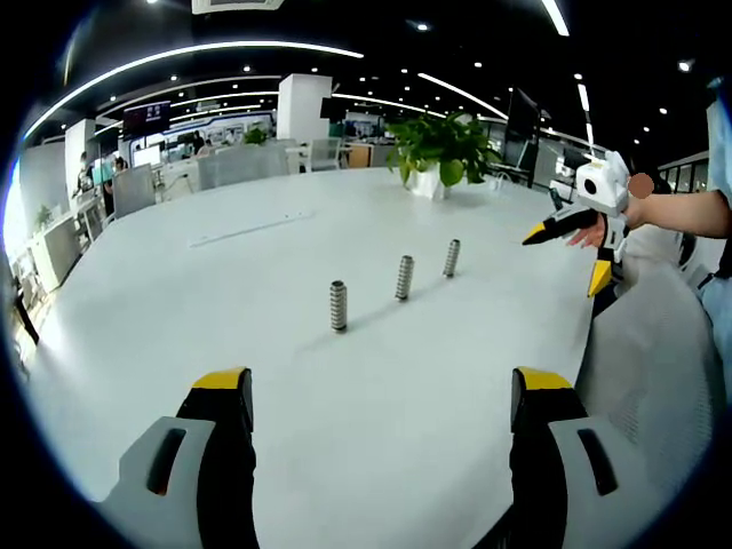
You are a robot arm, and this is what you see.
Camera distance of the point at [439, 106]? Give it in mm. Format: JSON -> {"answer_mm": 5292}
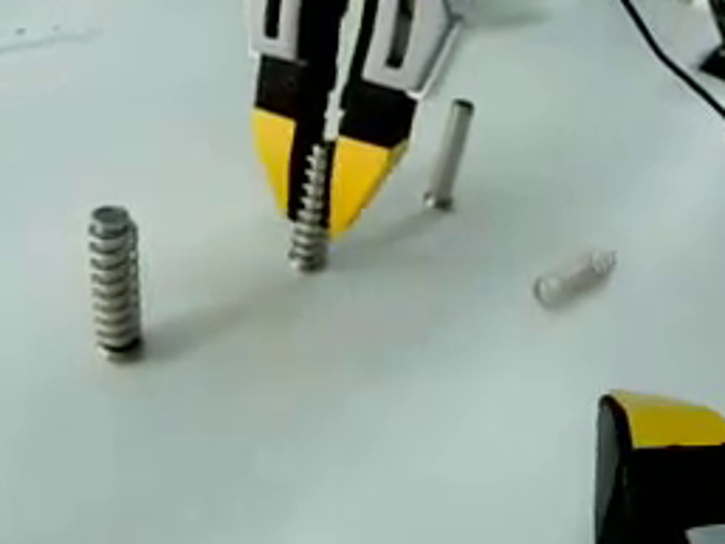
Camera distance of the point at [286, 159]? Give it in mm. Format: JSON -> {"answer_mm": 231}
